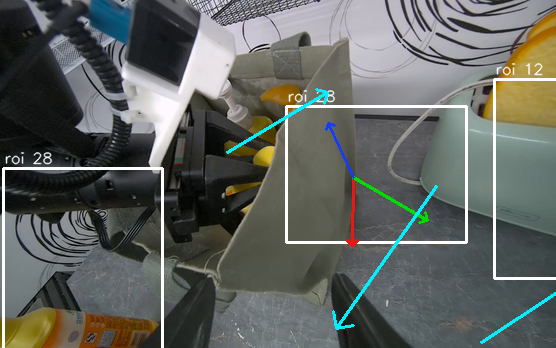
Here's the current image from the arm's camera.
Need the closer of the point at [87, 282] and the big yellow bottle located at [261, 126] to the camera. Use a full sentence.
Checking the point at [87, 282] against the big yellow bottle located at [261, 126], the one with less depth is the big yellow bottle located at [261, 126].

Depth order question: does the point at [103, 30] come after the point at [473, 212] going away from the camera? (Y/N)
N

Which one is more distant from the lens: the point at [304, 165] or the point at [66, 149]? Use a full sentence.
Out of the point at [304, 165] and the point at [66, 149], the one further from the camera is the point at [304, 165].

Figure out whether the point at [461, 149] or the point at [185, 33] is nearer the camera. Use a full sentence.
The nearer to the camera, of the point at [185, 33] and the point at [461, 149], is the point at [185, 33].

